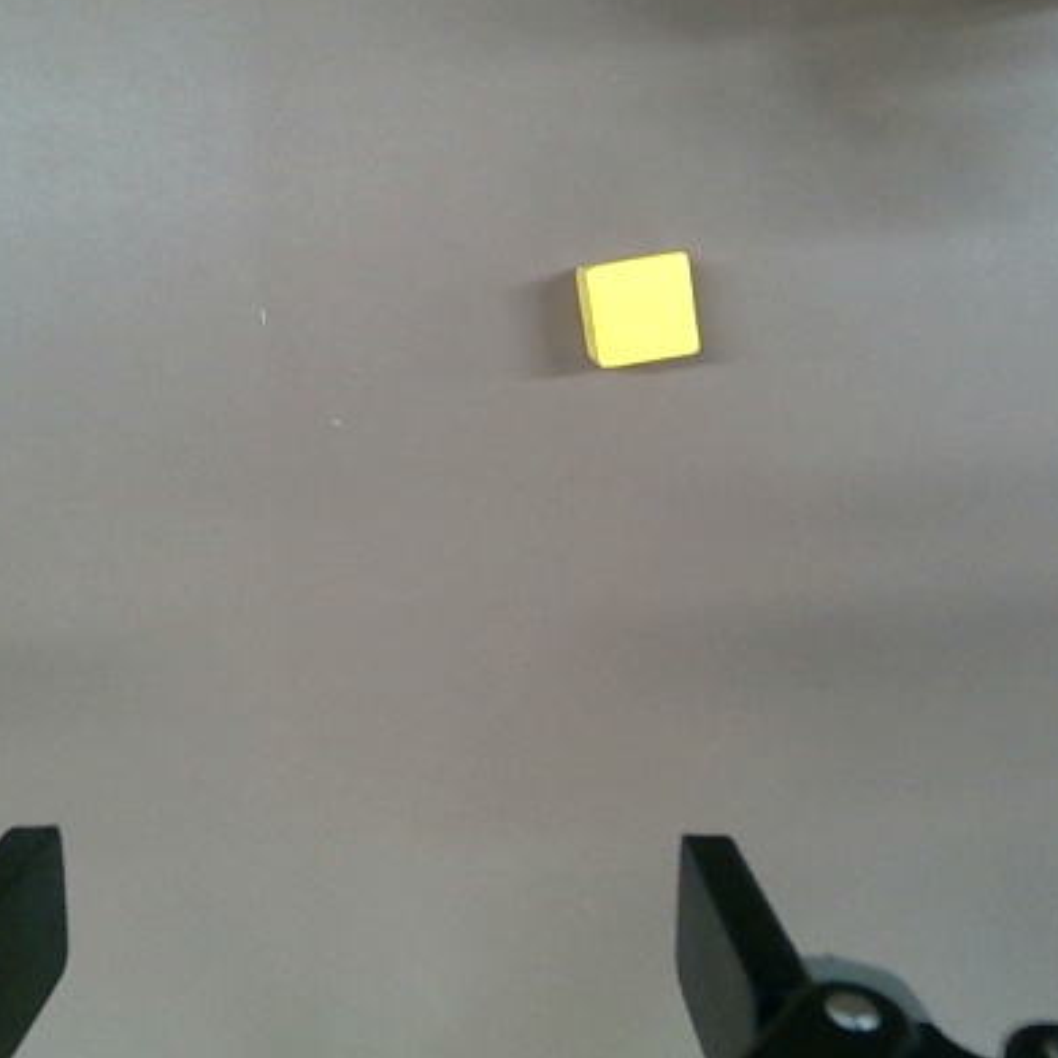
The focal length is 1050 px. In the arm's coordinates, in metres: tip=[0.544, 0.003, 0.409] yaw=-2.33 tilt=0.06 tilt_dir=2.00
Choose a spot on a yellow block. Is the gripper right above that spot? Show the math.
Yellow block: at (639, 301)
Going straight down, the gripper lands at: (441, 457)
Error right in the image: about 0.098 m
Error up in the image: about 0.083 m
Image right, in the arm's axes = (cos(yaw), sin(yaw)) = (cos(-2.33), sin(-2.33)) = (-0.688, -0.725)
Image up, in the arm's axes = (-sin(yaw), cos(yaw)) = (0.725, -0.688)
Move = error right * image right + error up * image up = 0.098 * (-0.688, -0.725) + 0.083 * (0.725, -0.688) = (-0.007, -0.128) m
New position = tip + move = (0.544, 0.003) + (-0.007, -0.128) = (0.537, -0.125) m
Distance to move = sqrt((-0.007)^2 + (-0.128)^2) = 0.128 m
Lined up (within 0.02 m)? 0.128 >= 0.02, so no
